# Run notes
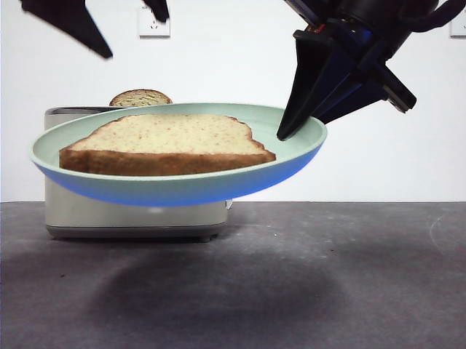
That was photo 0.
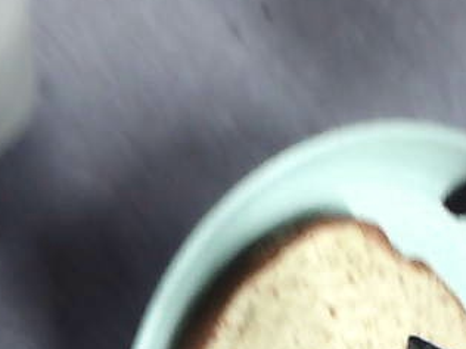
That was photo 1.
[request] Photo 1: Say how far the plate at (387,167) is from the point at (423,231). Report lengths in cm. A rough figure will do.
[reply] 3
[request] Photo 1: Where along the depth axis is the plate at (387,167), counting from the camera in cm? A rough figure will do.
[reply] 22
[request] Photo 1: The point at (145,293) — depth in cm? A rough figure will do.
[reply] 36
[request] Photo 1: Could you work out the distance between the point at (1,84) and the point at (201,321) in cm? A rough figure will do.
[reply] 15
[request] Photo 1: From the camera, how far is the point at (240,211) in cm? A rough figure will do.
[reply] 19
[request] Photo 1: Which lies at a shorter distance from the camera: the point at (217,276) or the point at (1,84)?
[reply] point at (217,276)
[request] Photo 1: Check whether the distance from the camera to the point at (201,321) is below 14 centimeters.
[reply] no
